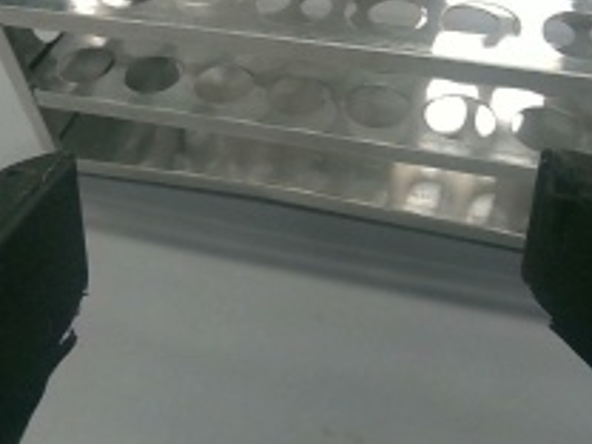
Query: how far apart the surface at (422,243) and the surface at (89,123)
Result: 12 cm
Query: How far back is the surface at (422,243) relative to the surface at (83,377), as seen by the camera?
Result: 3 cm
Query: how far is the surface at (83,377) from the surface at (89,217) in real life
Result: 6 cm
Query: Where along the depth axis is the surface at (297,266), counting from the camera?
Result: 20 cm
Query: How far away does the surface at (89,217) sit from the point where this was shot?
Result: 21 cm
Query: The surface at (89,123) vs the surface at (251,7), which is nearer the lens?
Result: The surface at (251,7)
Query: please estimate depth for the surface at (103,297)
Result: 19 cm
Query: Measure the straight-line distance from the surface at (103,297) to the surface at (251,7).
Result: 10 cm
